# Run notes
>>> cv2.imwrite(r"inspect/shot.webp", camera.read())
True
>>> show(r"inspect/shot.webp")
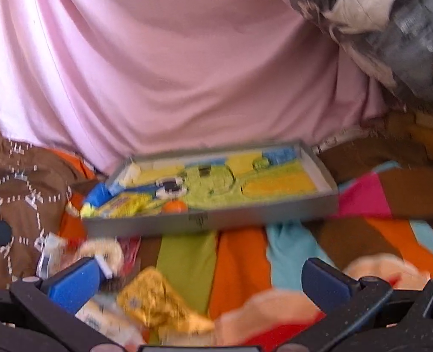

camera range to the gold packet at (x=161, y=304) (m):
0.334
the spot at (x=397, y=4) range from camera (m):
0.320
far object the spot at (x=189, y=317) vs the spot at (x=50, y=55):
spot at (x=50, y=55)
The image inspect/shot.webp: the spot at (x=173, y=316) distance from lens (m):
0.323
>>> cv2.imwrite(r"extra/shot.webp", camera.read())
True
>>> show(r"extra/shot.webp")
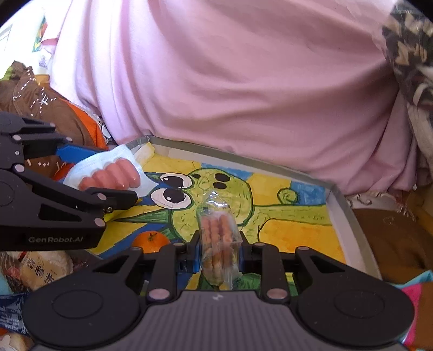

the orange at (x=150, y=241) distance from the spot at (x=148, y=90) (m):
0.268
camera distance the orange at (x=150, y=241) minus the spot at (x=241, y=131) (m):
-0.163
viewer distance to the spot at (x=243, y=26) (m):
0.273
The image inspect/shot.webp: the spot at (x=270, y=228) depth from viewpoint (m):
0.408
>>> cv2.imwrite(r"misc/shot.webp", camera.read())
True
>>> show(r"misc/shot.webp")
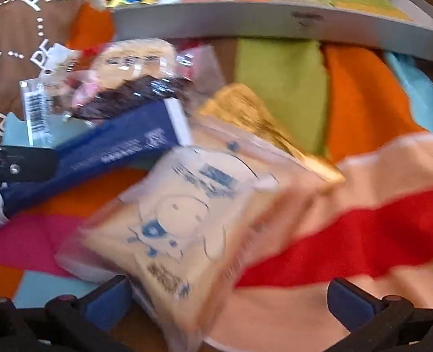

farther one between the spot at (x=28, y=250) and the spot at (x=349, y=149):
spot at (x=349, y=149)
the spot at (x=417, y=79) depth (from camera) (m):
0.241
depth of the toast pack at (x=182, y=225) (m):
0.148
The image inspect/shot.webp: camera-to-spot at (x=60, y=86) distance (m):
0.587
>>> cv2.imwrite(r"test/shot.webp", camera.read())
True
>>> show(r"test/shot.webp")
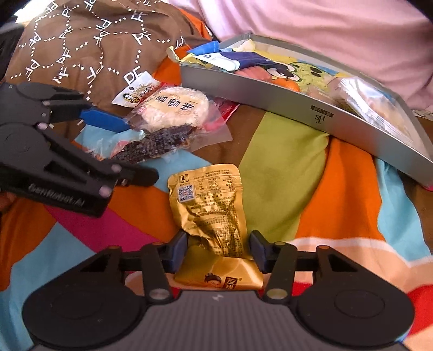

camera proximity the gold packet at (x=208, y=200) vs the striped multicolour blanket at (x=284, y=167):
gold packet
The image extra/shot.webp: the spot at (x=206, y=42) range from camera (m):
0.281
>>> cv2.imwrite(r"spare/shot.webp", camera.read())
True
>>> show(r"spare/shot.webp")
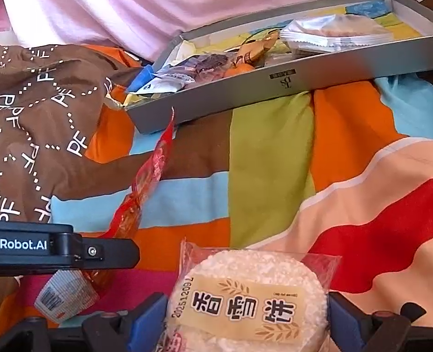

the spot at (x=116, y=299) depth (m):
0.231
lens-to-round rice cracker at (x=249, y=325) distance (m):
0.116
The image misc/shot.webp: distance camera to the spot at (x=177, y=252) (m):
0.136
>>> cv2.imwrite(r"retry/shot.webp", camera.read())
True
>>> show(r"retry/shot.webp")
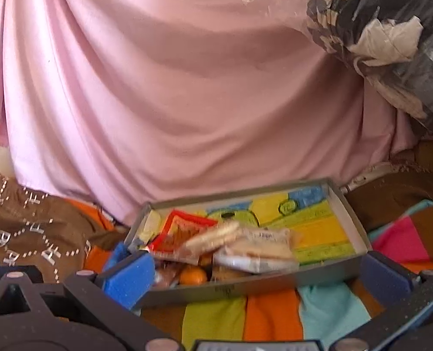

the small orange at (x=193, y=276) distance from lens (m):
0.397
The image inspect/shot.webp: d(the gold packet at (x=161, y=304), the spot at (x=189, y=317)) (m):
0.037
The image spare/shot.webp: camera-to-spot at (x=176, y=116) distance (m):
0.350
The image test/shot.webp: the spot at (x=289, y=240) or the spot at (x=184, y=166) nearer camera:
spot at (x=289, y=240)
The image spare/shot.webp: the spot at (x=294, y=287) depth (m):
0.125
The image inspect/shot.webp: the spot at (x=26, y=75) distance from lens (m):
0.589
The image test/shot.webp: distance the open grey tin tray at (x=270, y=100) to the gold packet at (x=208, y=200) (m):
0.126
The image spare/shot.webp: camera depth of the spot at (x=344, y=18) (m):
0.281
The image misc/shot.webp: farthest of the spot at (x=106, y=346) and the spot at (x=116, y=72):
spot at (x=116, y=72)
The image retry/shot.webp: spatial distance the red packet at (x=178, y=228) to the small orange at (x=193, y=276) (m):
0.119
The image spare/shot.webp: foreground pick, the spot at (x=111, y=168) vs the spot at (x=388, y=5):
spot at (x=111, y=168)
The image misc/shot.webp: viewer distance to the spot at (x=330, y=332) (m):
0.127
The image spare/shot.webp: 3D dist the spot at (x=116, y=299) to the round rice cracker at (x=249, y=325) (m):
0.148
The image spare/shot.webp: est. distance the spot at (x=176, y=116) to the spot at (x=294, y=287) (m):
0.259
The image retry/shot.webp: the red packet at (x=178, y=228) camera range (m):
0.504
